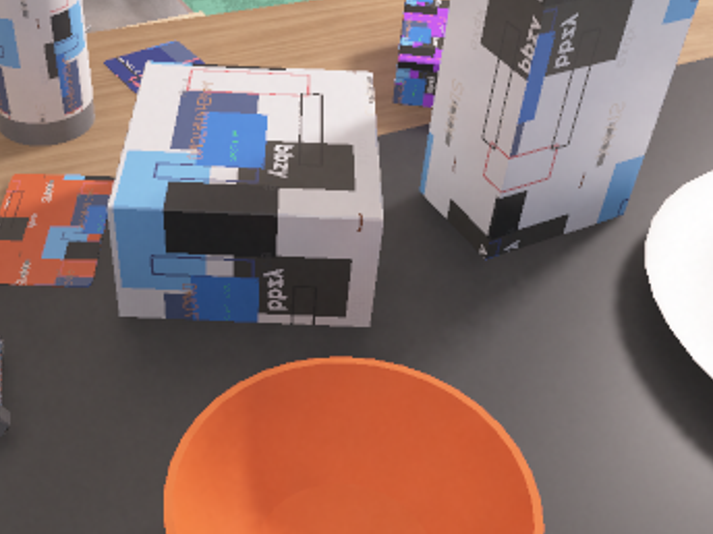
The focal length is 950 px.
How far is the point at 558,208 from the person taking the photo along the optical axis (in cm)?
47.9

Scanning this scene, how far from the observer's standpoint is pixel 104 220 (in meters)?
0.474

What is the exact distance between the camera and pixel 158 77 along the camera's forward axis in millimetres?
460

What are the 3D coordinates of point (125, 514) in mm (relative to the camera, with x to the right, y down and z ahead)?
(-86, 92, 349)

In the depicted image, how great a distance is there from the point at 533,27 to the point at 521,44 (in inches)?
0.44

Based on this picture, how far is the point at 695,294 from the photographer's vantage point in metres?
0.452

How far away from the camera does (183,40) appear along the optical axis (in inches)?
24.53

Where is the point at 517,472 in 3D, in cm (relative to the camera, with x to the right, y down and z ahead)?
(5.5, 7.1, 32.8)

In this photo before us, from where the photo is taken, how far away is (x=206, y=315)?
42.5cm

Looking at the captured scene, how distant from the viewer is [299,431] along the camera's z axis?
36.0 centimetres

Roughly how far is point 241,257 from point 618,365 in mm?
174

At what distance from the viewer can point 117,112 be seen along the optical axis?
21.79 inches

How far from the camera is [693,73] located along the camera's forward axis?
2.084 ft

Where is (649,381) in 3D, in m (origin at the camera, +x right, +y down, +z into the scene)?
(0.128, 0.050, 0.424)
